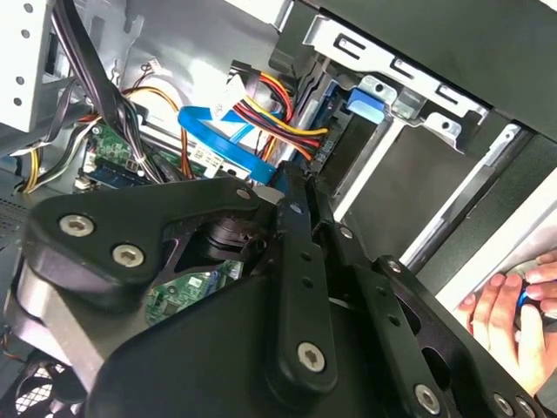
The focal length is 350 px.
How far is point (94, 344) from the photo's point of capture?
6.0cm

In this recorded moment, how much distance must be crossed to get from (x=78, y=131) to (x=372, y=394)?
0.319 metres

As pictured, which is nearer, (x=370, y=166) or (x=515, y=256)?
(x=370, y=166)

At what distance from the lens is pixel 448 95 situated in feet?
0.456

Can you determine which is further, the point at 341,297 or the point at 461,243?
the point at 461,243

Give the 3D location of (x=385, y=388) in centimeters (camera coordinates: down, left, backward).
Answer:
(3.6, -2.1, -6.7)

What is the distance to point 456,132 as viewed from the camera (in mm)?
156

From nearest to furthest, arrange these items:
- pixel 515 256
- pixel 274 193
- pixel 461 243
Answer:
pixel 274 193
pixel 461 243
pixel 515 256

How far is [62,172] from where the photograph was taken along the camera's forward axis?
321 millimetres

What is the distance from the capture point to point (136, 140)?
239mm

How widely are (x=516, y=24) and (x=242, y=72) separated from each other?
0.113 meters

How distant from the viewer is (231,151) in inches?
6.65

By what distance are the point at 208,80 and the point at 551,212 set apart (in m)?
0.364

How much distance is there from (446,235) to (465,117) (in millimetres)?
55

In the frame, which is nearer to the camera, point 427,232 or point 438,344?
point 438,344

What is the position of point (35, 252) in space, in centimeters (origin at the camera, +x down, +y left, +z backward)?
(0.8, 4.5, -6.4)

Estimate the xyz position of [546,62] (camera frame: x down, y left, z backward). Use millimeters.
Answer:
(-55, -101, -128)

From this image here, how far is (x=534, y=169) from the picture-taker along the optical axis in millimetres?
146

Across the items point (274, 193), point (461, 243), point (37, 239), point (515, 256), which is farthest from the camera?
point (515, 256)

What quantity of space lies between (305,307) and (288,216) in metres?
0.045

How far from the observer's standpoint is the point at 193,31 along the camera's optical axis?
0.281m

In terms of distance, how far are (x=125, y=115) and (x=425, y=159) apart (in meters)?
0.202

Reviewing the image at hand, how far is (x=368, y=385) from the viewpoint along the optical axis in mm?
70
